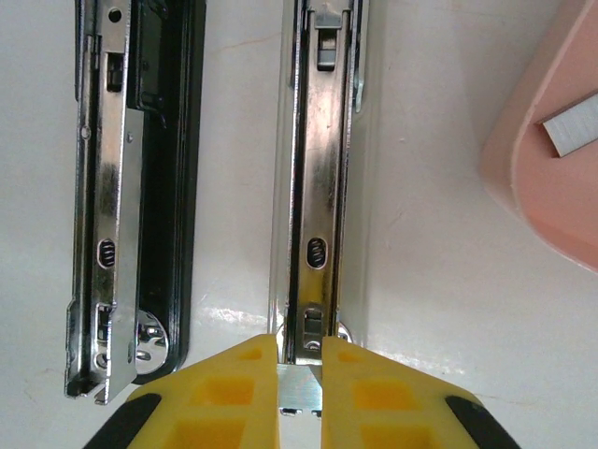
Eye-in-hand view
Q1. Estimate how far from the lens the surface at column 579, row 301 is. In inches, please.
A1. 4.8 inches

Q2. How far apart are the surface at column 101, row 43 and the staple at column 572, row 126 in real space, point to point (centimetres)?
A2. 14.2 centimetres

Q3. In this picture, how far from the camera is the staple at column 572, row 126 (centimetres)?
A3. 10.8 centimetres

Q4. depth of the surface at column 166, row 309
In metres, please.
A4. 0.141 metres

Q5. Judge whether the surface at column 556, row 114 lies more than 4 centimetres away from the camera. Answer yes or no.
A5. Yes

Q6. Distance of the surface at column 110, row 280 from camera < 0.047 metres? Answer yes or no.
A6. No

